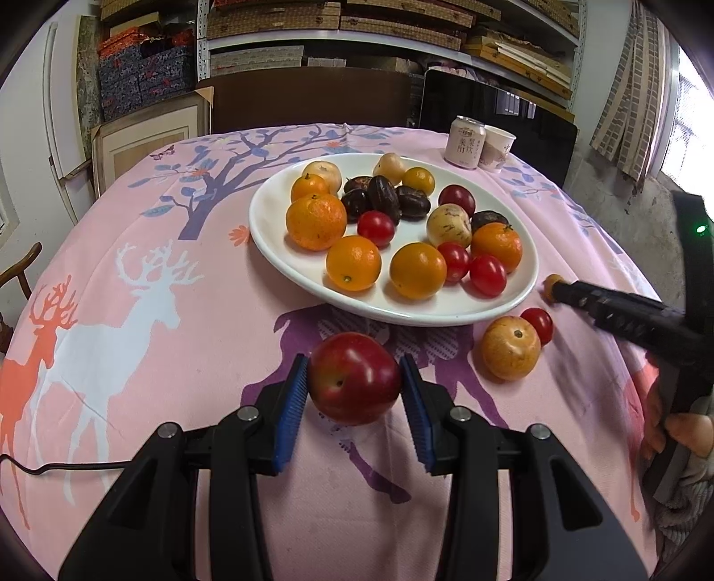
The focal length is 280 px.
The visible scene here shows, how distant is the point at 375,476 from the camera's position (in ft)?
0.381

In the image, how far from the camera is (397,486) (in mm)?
113

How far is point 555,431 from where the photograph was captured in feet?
0.423

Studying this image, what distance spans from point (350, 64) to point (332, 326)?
1.268 m

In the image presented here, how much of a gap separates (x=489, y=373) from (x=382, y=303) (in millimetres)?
88

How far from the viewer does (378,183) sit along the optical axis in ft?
0.723

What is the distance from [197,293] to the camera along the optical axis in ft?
0.604

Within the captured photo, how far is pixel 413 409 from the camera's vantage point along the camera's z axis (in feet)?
0.294

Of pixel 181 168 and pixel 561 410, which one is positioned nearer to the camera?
pixel 561 410

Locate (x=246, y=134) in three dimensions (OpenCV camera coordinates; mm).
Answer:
(-215, -322, 458)

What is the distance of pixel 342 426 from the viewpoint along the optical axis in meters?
0.134

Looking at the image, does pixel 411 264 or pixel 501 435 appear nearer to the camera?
pixel 501 435

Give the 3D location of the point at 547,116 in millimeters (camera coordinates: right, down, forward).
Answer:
(987, -897, 904)

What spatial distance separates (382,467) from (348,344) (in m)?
0.071

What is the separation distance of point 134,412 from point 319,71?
1.199m

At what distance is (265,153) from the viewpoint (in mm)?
382

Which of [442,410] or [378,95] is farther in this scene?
[378,95]

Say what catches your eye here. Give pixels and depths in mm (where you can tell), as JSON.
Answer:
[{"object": "cherry tomato", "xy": [537, 323], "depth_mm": 164}, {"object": "larger orange-tan fruit", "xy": [509, 354], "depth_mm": 141}, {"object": "paper cup", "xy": [496, 148], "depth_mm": 406}, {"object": "red apple", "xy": [354, 378], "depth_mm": 100}, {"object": "drink can", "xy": [466, 141], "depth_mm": 393}, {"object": "white plate", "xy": [286, 259]}]
